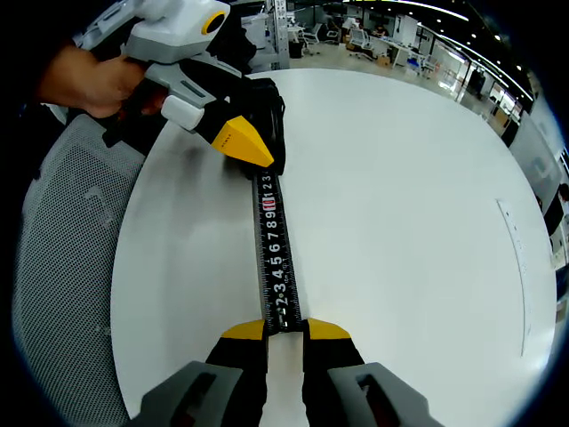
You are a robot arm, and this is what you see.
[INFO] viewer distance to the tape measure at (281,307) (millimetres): 107
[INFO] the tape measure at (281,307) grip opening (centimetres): 2
